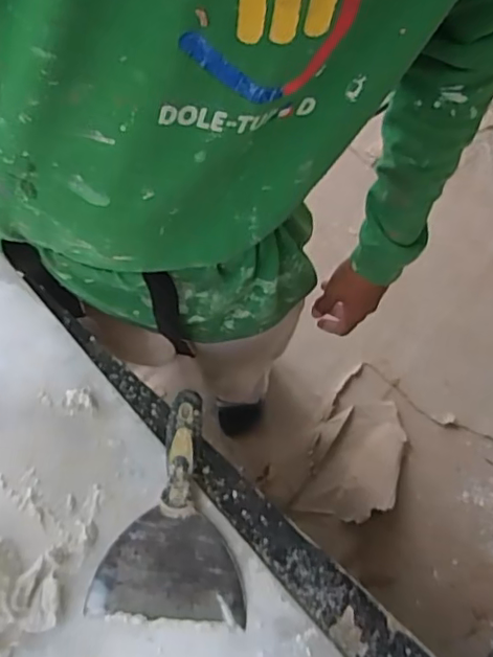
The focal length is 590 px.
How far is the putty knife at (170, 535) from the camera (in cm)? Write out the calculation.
Opposite edges: (183, 390), (182, 618)
Real size parallel to the image plane ~ 21.4 cm
Size in the image = sqrt((183 - 182)**2 + (618 - 390)**2) = 228 px
Depth = focal length * real size / size in the image = 590 * 21.4 / 228 = 55.4 cm
